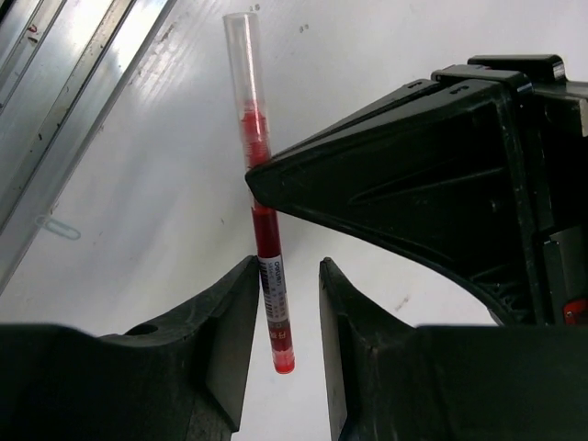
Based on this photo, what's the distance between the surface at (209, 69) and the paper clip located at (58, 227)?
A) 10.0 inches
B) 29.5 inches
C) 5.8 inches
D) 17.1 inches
C
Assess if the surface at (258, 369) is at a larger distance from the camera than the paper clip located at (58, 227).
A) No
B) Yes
B
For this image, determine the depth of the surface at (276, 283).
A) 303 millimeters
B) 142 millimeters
B
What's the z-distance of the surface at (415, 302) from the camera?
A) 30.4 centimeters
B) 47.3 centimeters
B
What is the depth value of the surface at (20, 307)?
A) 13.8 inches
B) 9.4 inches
B
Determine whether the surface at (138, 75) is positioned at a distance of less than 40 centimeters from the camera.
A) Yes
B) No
A
